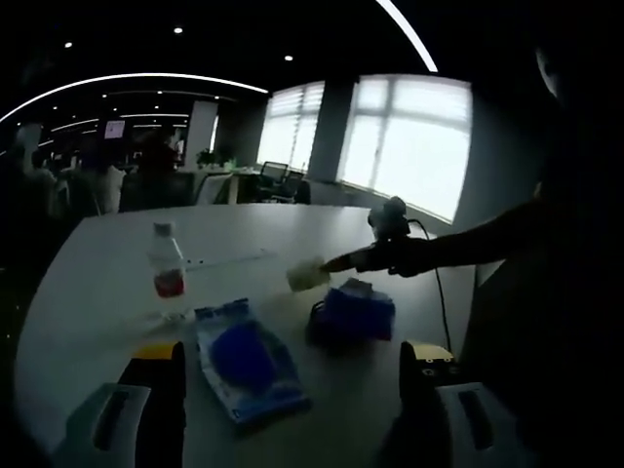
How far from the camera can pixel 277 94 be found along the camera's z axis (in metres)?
3.413

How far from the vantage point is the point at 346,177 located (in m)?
2.645

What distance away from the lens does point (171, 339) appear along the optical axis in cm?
25.6

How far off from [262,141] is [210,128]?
1.820m

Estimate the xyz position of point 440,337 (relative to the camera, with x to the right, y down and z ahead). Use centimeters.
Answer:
(29.4, 19.4, 33.7)

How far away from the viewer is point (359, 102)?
219.4 cm

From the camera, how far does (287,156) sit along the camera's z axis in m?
3.447

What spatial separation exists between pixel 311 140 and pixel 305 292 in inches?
123.40

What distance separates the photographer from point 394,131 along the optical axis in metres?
1.944

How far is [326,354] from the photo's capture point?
0.964ft

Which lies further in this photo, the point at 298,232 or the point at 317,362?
the point at 298,232

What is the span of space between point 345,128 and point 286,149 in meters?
1.359

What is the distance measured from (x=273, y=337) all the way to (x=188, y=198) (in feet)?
3.325

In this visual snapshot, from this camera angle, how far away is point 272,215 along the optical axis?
0.865 meters

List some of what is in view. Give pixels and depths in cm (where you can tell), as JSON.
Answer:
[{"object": "black cable", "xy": [441, 291]}, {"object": "water bottle", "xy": [169, 271]}, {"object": "pale paper cup", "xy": [306, 276], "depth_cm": 41.5}, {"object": "blue wipes pack", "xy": [244, 364], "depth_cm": 24.8}, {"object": "white table", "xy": [107, 283]}, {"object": "dark blue pouch", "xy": [353, 310], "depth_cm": 33.4}]

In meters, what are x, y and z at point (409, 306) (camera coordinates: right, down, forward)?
(0.252, 0.142, 0.428)

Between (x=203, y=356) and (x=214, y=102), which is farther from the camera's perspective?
(x=214, y=102)

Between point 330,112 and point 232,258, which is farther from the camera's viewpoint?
point 330,112
